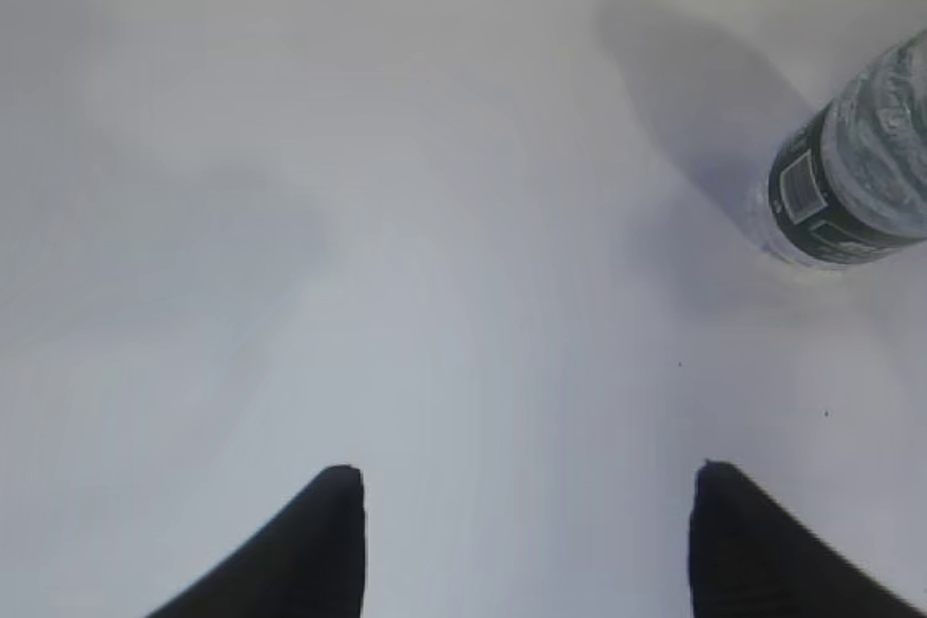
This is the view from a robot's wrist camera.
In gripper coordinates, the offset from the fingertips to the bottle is 111 mm to the right, 32 mm up and 132 mm forward.
